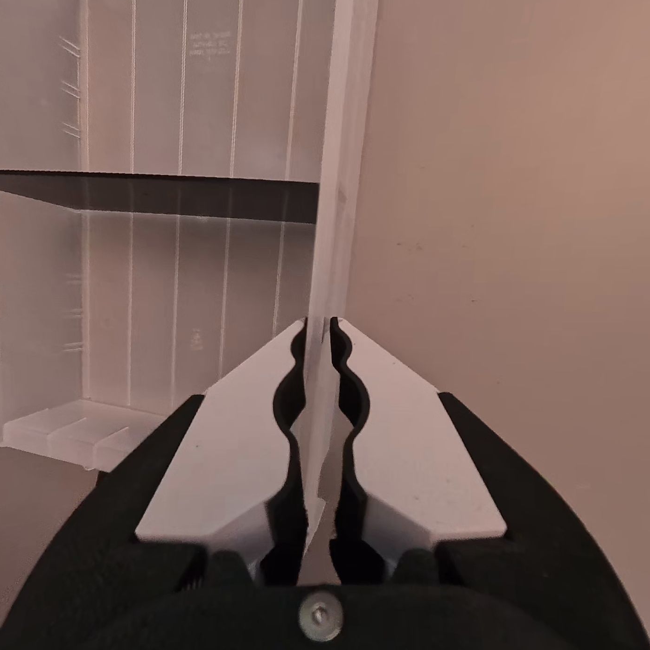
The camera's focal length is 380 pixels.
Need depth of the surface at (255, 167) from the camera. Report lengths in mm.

About 225 mm.

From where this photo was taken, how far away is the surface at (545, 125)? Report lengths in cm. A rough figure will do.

About 19 cm.

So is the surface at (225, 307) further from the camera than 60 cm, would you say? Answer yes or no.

No.

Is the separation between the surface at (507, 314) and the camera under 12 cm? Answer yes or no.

No.

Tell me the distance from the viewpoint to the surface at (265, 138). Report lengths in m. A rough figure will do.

About 0.22 m.

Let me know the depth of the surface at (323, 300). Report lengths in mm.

About 137 mm.

